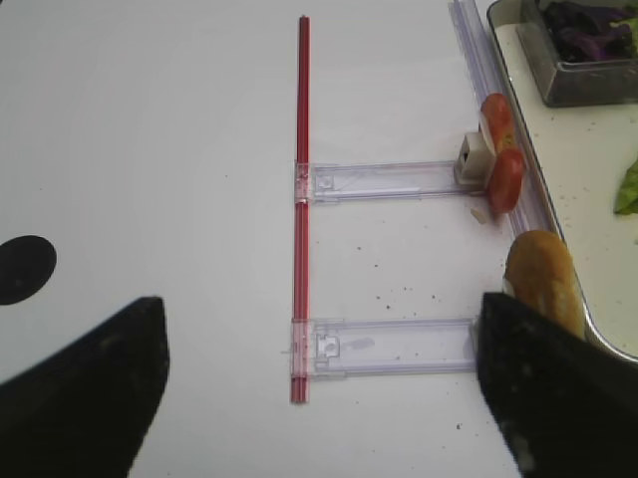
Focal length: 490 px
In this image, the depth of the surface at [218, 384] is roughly 32.5 cm.
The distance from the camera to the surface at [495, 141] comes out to 35.8 cm.
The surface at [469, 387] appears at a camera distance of 31.3 cm.
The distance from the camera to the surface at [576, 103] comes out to 43.0 cm.
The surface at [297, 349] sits 33.4 cm from the camera.
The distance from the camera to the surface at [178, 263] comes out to 37.7 cm.
